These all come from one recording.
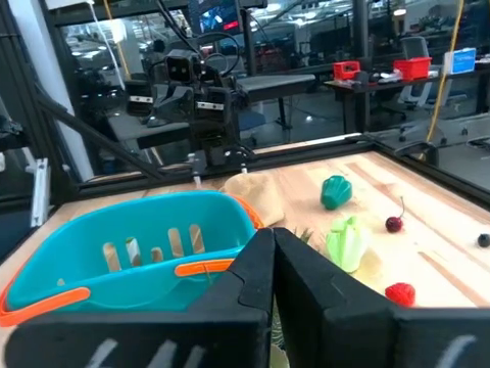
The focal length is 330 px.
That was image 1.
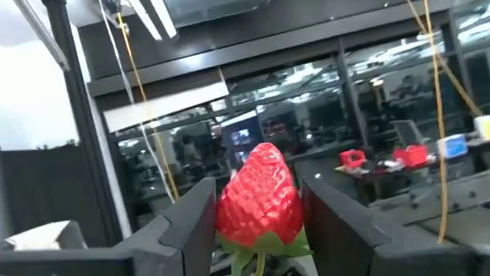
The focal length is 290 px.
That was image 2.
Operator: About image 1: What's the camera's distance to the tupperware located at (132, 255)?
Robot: 406 mm
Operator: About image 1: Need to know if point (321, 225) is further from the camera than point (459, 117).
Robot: nope
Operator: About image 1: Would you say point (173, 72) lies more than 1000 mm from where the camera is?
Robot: nope
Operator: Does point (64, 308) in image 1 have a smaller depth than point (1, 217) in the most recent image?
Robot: yep
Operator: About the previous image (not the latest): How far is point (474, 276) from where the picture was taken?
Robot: 341 mm
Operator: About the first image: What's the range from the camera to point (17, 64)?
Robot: 629 mm
